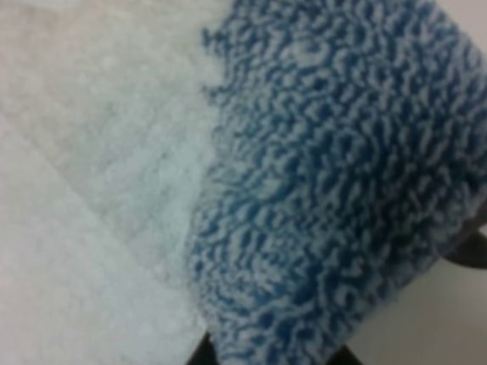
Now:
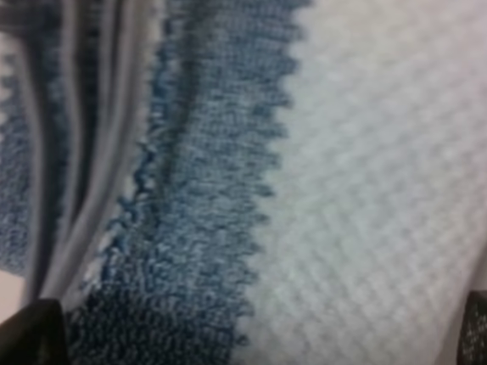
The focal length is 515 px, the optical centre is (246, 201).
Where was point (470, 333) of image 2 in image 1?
on the gripper
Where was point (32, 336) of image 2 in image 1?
on the gripper
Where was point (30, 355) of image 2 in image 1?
on the gripper
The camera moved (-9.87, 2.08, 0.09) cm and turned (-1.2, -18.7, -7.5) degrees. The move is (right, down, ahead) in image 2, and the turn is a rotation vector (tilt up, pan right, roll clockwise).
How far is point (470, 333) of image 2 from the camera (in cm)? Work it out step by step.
Same point in image 1: it moves with the camera, so can't triangulate
Depth ≈ 11.7 cm
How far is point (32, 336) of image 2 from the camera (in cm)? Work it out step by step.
Same point in image 1: it moves with the camera, so can't triangulate
Depth ≈ 10.8 cm
